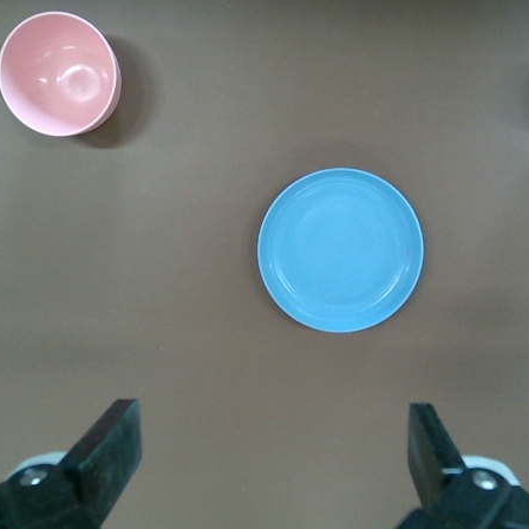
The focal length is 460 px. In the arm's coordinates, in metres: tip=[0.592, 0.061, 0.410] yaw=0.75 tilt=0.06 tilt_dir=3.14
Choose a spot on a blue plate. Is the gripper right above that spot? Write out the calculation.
Blue plate: pixel (341, 240)
Spot straight below the gripper: (311, 271)
Gap right in the picture ≈ 0.038 m
Gap up in the picture ≈ 0.039 m
Picture right, in the arm's axes = (cos(yaw), sin(yaw)) = (cos(0.75), sin(0.75)) = (0.732, 0.682)
Picture up, in the arm's axes = (-sin(yaw), cos(yaw)) = (-0.682, 0.732)
Move = gap right × picture right + gap up × picture up = 0.038 × (0.732, 0.682) + 0.039 × (-0.682, 0.732) = (0.001, 0.054) m
Goal = tip + move = (0.592, 0.061) + (0.001, 0.054) = (0.593, 0.115) m
Distance to move = √(0.001² + 0.054²) = 0.054 m
Lined up (within 0.02 m)? 0.054 ≥ 0.02, so no
